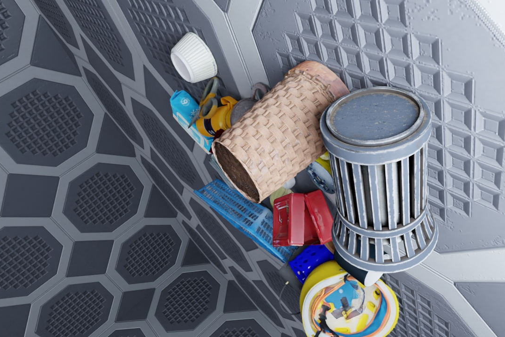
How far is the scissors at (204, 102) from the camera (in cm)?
110.1
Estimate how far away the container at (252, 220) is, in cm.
137.7
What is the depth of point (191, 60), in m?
0.972
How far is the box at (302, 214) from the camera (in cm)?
103.3
